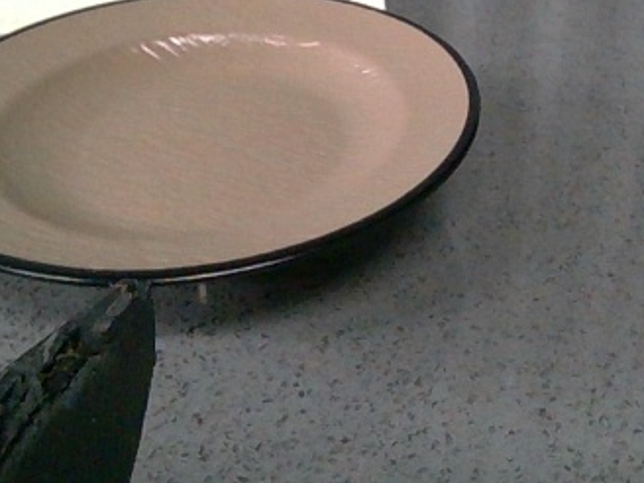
fingers to the plate near column 183, row 134 how far Answer: About 263 mm
